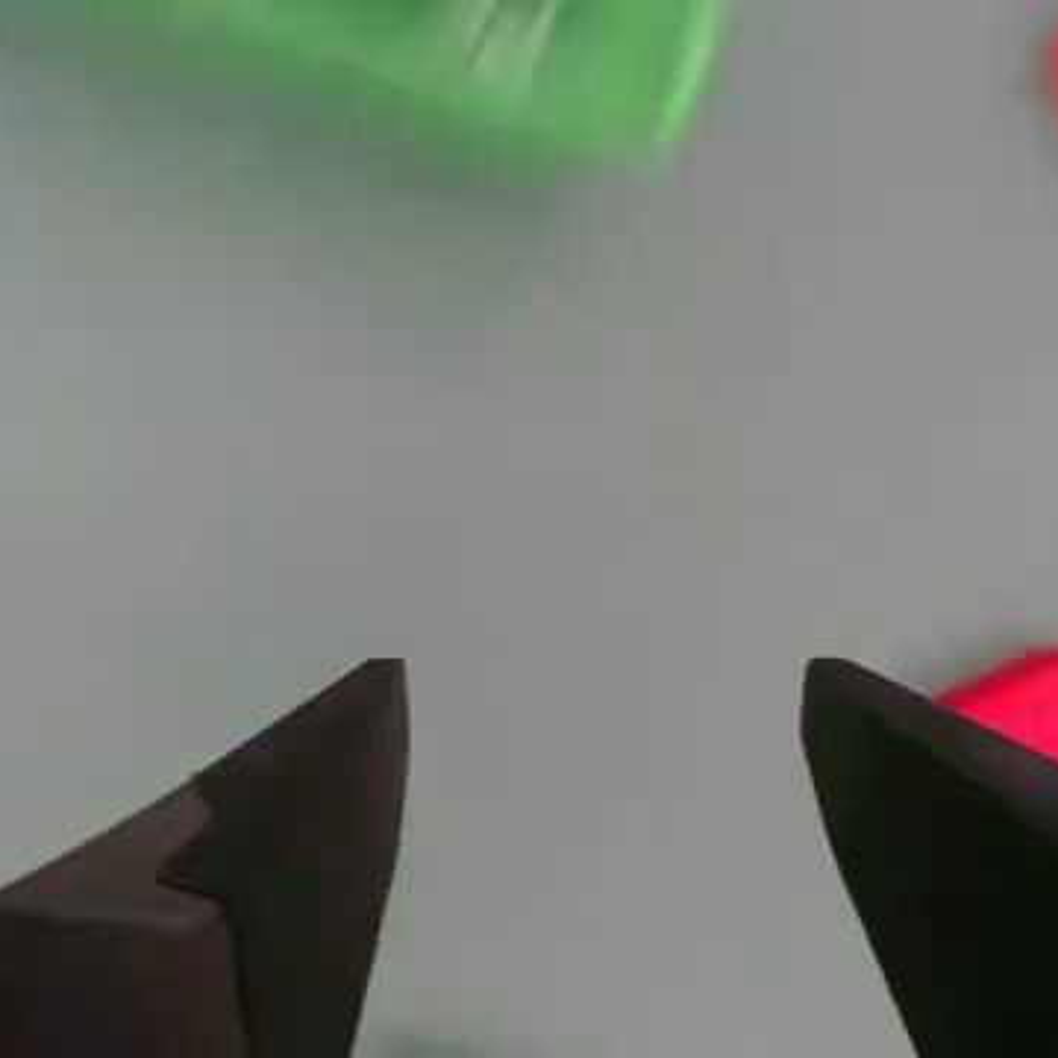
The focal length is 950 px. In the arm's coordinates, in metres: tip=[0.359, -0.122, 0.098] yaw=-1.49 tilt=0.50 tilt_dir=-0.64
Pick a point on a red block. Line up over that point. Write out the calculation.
Red block: at (1033, 700)
Going straight down, the gripper lands at: (406, 635)
Gap right in the picture ≈ 0.163 m
Gap up in the picture ≈ -0.021 m
Picture right, in the arm's axes = (cos(yaw), sin(yaw)) = (cos(-1.49), sin(-1.49)) = (0.081, -0.997)
Picture up, in the arm's axes = (-sin(yaw), cos(yaw)) = (0.997, 0.081)
Move = gap right × picture right + gap up × picture up = 0.163 × (0.081, -0.997) + (-0.021) × (0.997, 0.081) = (-0.008, -0.164) m
Goal = tip + move = (0.359, -0.122) + (-0.008, -0.164) = (0.351, -0.286) m
Distance to move = √((-0.008)² + (-0.164)²) = 0.164 m
Lined up before the move (within 0.02 m)? 0.164 ≥ 0.02, so no
